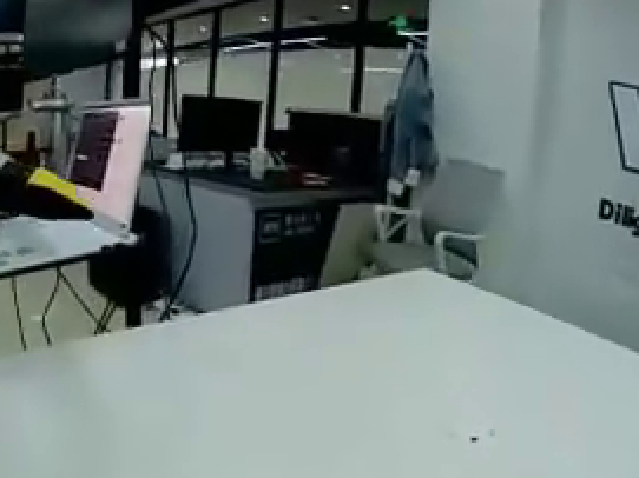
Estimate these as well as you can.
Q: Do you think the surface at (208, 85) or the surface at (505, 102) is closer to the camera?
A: The surface at (505, 102), I think.
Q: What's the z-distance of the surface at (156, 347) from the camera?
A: It's roughly 68 cm from the lens.
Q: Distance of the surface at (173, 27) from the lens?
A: The camera is 542 cm from the surface at (173, 27).
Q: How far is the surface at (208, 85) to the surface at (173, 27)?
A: Close to 105 cm.
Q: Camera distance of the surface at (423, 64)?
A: Roughly 259 cm.
